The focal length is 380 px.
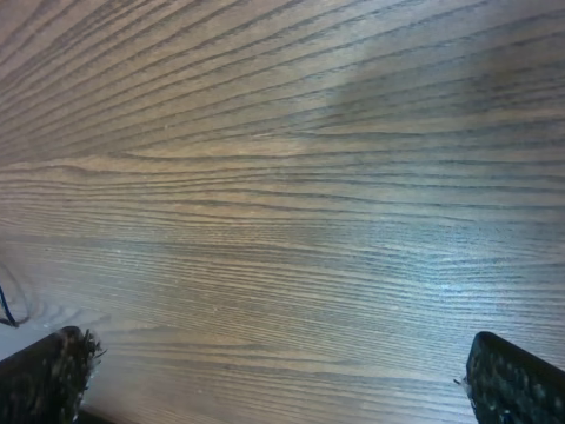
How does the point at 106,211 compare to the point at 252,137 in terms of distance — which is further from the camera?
the point at 106,211

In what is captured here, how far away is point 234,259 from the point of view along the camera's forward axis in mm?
269

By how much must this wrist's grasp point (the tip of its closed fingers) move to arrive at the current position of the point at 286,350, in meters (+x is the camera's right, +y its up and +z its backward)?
(0.003, -0.070, -0.194)

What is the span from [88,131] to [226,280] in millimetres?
146

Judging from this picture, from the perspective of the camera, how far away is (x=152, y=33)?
0.700ft

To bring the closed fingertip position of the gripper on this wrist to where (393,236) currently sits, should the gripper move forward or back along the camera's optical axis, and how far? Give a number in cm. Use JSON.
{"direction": "forward", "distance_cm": 11.2}

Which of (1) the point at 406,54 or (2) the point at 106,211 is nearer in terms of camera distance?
(1) the point at 406,54

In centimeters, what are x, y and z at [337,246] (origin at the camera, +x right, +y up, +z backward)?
(3.2, -2.1, -22.6)

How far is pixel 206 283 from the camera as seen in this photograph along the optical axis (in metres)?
0.294

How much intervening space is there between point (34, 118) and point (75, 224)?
9.3 centimetres

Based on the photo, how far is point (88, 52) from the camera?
0.786 feet

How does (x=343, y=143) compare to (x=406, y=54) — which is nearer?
(x=406, y=54)

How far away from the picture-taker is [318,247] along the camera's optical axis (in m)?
0.232

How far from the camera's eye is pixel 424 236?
0.654ft

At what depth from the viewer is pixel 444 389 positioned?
0.789 feet

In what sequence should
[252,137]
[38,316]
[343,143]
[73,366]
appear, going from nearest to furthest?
[73,366], [343,143], [252,137], [38,316]

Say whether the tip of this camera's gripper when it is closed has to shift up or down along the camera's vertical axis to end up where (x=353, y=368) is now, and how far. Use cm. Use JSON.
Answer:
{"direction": "down", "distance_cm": 7.5}

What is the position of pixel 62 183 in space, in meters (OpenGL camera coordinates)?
(-0.182, 0.024, -0.315)

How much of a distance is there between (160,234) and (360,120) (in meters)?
0.179

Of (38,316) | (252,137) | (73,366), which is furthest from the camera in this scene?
(38,316)

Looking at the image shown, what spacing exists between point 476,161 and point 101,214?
0.902 feet

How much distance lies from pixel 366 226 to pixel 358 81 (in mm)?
78

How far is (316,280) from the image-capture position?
0.805 feet

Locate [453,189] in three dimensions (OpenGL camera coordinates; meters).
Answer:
(0.082, 0.011, -0.182)

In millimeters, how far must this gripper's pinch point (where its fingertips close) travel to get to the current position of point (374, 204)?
125

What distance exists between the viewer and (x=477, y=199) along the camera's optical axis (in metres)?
0.179

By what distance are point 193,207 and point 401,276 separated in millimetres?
142
